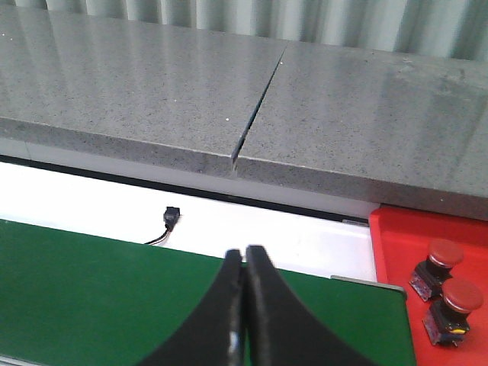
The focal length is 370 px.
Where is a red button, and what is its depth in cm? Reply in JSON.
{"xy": [463, 296], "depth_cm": 38.7}
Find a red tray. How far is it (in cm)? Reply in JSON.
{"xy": [402, 232], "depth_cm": 55.6}
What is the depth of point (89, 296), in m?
0.370
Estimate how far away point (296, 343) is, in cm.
6.5
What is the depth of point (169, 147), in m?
0.556
